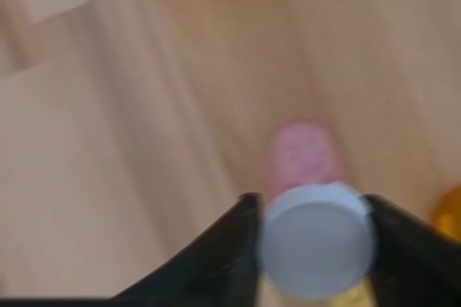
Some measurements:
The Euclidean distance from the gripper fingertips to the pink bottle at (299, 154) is 39 mm.
